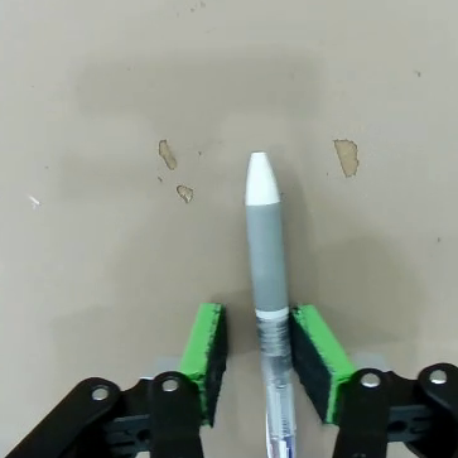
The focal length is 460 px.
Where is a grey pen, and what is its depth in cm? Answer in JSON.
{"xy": [264, 213], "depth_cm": 14.2}
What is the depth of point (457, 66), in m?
0.135
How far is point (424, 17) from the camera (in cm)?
13.2
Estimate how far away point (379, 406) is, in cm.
9.2
